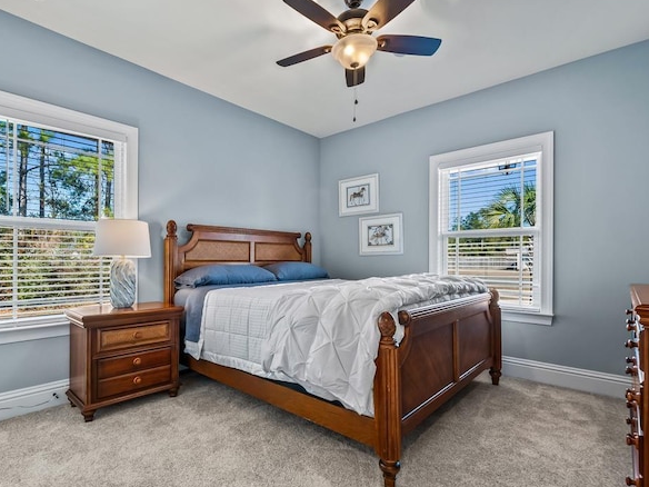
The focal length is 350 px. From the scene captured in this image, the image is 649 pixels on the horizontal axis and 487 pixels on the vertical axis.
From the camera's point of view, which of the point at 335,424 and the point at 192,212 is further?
the point at 192,212

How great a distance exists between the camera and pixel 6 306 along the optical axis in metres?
2.32

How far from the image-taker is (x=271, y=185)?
4.22 m

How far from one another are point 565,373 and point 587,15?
2.65 m

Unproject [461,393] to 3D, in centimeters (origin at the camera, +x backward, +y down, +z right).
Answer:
(-278, 117, 107)

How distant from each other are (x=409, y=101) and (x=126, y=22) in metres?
2.58

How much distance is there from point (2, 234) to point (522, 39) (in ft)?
12.9

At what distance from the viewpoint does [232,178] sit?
12.5 ft

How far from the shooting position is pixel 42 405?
2.42 metres

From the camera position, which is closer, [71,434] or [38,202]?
[71,434]

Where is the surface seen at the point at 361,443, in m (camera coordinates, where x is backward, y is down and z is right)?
(-1.88, 1.07, 0.20)

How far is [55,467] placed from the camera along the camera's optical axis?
1725mm

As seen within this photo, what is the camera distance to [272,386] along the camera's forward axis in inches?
84.4

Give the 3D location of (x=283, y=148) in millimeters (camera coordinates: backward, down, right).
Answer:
(-4378, -1164, -503)

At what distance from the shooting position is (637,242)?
273 cm

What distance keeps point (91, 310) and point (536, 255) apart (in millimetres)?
3591

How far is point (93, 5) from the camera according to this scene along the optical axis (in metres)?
2.28

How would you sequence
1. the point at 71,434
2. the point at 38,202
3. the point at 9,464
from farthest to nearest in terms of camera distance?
the point at 38,202
the point at 71,434
the point at 9,464

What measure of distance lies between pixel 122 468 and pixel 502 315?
10.2 feet

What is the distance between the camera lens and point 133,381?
2428 millimetres

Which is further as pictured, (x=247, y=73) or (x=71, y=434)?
(x=247, y=73)

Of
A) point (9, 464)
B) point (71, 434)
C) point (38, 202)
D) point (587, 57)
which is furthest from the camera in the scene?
point (587, 57)

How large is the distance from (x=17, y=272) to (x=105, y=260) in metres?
0.57
